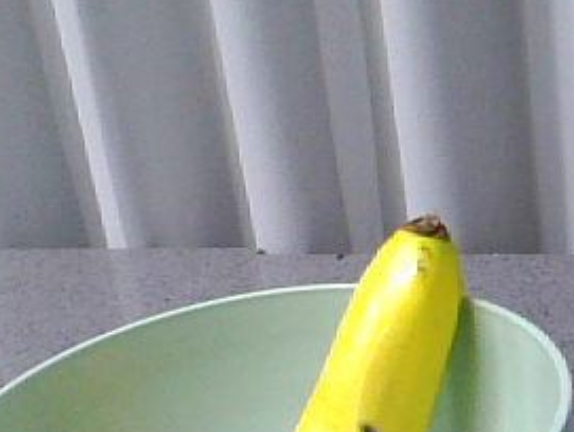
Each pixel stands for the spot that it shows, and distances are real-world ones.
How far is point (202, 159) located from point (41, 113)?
157 mm

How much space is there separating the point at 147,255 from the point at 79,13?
193mm

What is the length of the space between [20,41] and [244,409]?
1.827ft

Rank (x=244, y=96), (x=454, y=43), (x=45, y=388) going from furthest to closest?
(x=244, y=96) → (x=454, y=43) → (x=45, y=388)

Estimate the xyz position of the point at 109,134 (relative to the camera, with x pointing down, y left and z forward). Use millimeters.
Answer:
(-65, 140, 846)

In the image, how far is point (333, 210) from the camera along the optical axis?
801mm

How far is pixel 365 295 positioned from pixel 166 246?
50.9 cm

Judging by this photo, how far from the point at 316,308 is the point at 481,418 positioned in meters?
0.083

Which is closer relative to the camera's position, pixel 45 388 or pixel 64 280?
pixel 45 388

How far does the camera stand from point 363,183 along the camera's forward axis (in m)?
0.790

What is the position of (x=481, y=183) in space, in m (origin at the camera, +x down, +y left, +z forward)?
(-0.024, -0.140, 0.734)

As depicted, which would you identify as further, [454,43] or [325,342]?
[454,43]

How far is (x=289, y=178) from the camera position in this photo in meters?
0.795

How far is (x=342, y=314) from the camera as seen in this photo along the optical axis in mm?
411

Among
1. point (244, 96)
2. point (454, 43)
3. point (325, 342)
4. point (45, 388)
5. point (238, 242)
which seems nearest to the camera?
point (45, 388)

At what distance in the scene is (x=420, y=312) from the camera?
0.366 meters

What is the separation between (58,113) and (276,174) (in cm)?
21.9

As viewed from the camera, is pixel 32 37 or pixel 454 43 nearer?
pixel 454 43

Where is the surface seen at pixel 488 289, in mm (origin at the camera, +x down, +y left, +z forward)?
(47, -128, 650)

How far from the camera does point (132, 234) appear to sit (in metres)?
0.873

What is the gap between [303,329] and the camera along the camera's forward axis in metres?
0.418

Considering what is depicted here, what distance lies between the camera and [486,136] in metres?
0.723

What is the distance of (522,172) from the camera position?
0.730 meters
